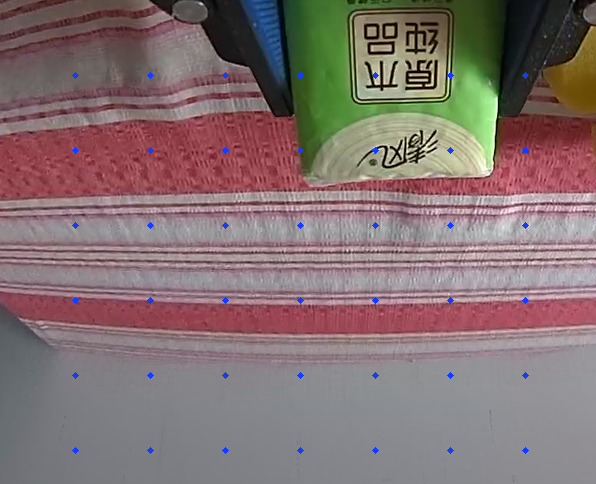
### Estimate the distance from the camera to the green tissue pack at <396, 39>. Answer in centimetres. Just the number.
9.0

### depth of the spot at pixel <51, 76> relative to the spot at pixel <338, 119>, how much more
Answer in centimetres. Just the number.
8.0

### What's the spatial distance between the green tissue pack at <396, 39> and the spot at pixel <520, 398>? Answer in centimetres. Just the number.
37.0

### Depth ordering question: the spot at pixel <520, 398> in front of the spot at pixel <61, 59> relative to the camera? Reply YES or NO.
NO.

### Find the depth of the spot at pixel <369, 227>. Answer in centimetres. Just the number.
25.4

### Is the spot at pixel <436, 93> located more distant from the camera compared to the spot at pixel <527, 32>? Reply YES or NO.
YES.

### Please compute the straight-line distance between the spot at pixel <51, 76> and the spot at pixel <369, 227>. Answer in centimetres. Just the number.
17.6

